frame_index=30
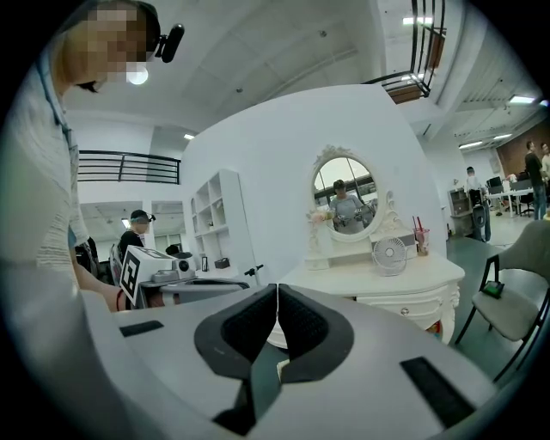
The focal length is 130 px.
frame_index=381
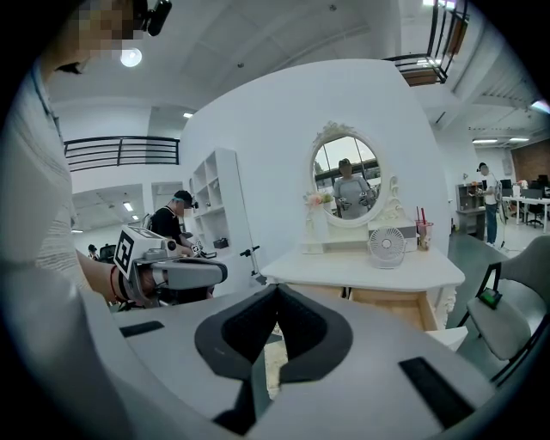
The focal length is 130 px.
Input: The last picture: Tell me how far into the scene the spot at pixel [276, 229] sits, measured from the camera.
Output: Its depth is about 46 inches.
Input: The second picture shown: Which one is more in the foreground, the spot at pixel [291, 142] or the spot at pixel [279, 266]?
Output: The spot at pixel [279, 266] is nearer.
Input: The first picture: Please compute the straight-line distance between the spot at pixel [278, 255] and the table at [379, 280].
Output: Around 34 inches, point to point.
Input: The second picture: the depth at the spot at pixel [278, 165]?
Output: I'd say 42 inches.
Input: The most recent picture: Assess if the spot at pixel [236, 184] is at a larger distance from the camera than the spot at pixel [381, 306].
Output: Yep.
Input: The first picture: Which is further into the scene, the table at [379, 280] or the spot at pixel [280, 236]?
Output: Probably the spot at pixel [280, 236].
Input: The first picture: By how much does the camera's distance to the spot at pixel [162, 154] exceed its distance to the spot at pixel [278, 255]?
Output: About 60 inches further away.
